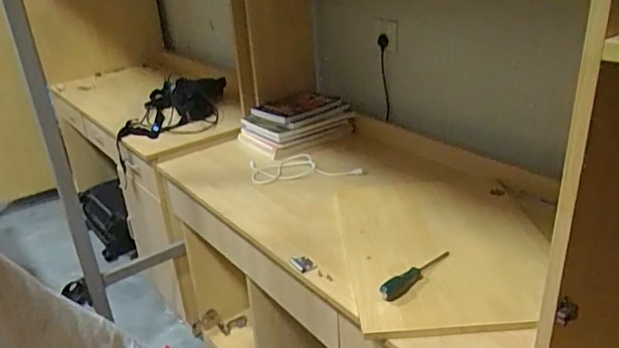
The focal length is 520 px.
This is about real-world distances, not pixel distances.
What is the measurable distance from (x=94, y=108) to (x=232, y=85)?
54.0 centimetres

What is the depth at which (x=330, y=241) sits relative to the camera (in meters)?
1.066

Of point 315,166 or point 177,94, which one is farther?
point 177,94

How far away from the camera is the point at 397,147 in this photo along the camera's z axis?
146.9 centimetres

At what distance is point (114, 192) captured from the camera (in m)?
2.348

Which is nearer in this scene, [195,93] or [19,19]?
[19,19]

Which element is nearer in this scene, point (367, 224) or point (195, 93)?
point (367, 224)

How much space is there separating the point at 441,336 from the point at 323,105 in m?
0.879

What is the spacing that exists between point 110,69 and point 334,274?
1.998m

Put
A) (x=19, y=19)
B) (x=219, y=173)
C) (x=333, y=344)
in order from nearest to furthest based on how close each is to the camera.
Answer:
(x=333, y=344) < (x=19, y=19) < (x=219, y=173)

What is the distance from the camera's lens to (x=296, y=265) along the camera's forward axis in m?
1.018

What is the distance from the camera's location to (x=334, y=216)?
1142 millimetres

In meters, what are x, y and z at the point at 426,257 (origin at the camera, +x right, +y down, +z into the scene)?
(0.216, 0.155, 0.955)

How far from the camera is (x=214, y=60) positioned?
2213 mm

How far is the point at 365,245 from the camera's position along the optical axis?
1.022 metres

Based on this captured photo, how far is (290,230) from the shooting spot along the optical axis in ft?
3.694

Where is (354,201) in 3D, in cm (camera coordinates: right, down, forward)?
(10.5, 6.4, 120.9)

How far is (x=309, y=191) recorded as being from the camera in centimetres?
129.4

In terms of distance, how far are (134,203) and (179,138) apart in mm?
367

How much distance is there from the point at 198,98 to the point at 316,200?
0.889 meters

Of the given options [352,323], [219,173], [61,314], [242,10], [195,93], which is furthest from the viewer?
[195,93]

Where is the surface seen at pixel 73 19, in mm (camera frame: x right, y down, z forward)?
(-1123, -734, 2449)

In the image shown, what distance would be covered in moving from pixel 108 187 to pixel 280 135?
1.260 m
